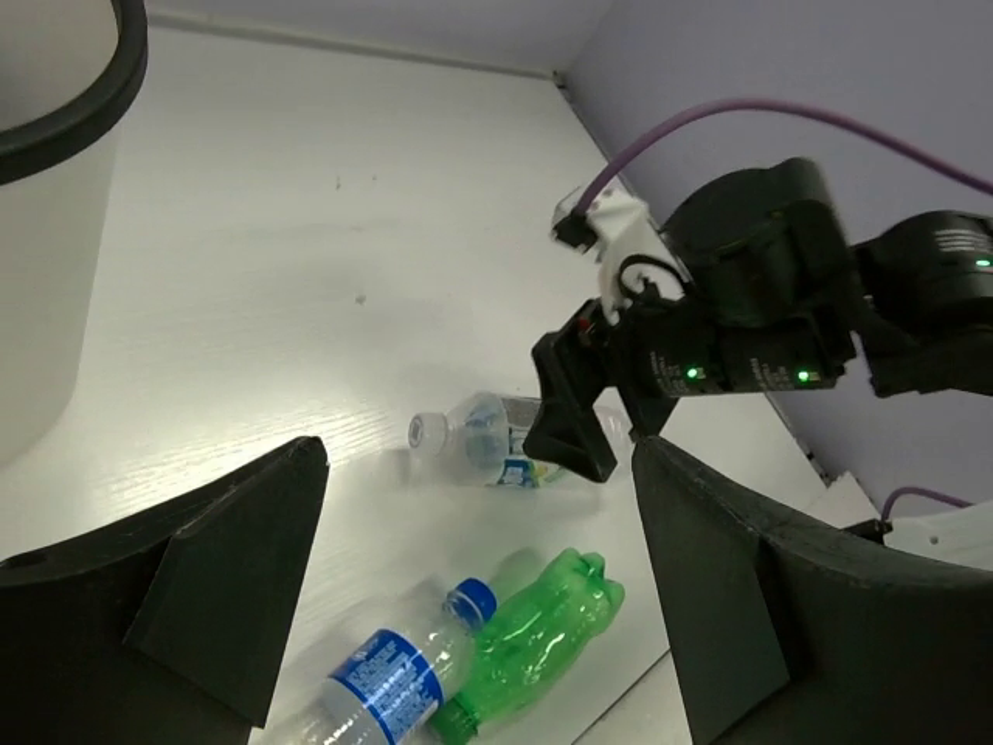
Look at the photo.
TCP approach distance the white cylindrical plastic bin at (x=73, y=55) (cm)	15.4
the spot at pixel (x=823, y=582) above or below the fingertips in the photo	below
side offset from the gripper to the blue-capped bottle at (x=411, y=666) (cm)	left: 4.4
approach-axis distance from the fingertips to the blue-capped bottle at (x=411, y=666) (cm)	0.8
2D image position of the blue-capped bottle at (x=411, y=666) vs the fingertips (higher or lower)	lower
